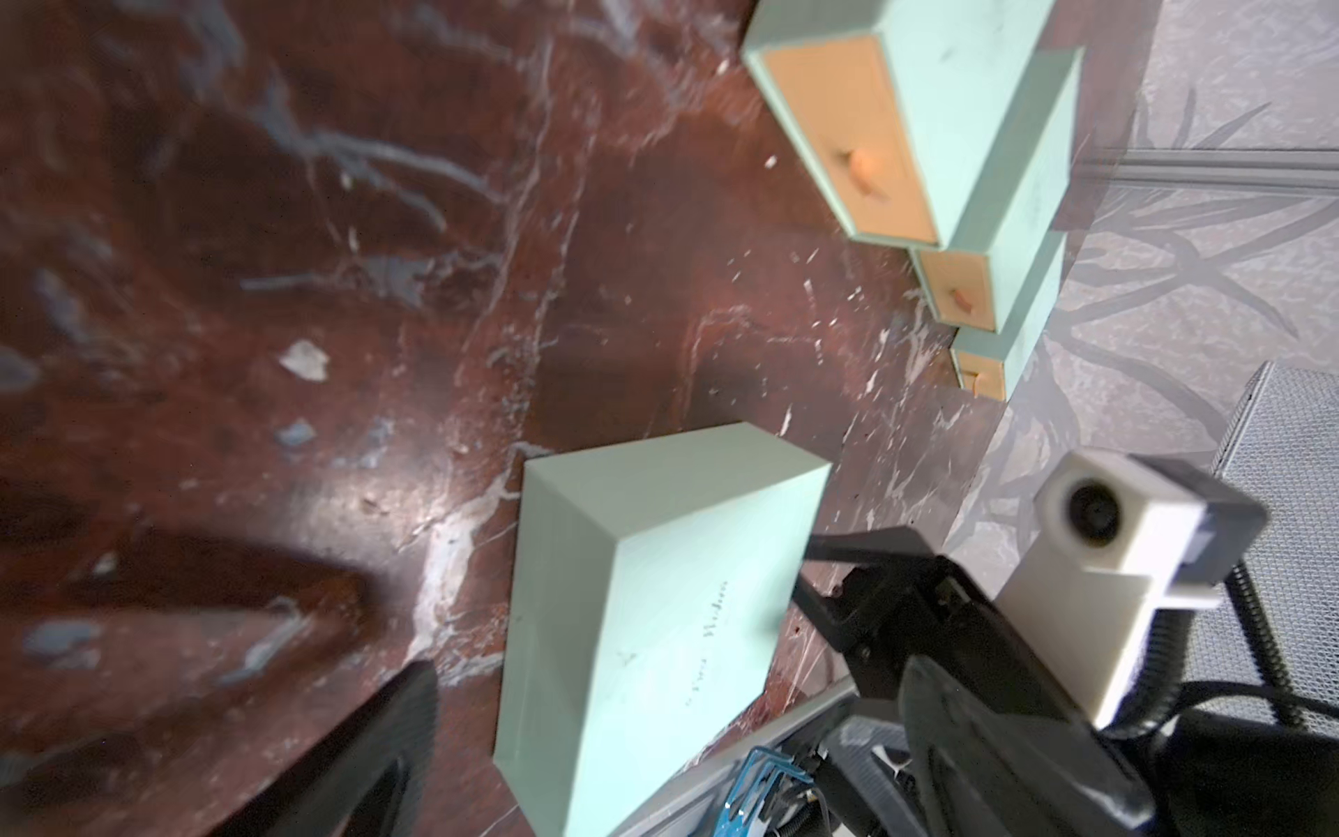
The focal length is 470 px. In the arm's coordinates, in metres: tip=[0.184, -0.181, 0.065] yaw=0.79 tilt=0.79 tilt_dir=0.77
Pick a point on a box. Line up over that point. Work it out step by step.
Box: pixel (637, 616)
Going straight down, the gripper lands at: (628, 643)
Offset right in the picture: about 0.002 m
Offset up in the picture: about 0.005 m
Picture right, in the arm's axes = (cos(yaw), sin(yaw)) = (cos(0.79), sin(0.79)) = (0.704, 0.710)
Picture up, in the arm's axes = (-sin(yaw), cos(yaw)) = (-0.710, 0.704)
Move = offset right * picture right + offset up * picture up = 0.002 * (0.704, 0.710) + 0.005 * (-0.710, 0.704) = (-0.002, 0.005) m
Target = tip + move = (0.184, -0.181) + (-0.002, 0.005) = (0.182, -0.176) m
Distance to move = sqrt((-0.002)^2 + 0.005^2) = 0.005 m
Lined up already (within 0.02 m)? 0.005 < 0.02, so yes
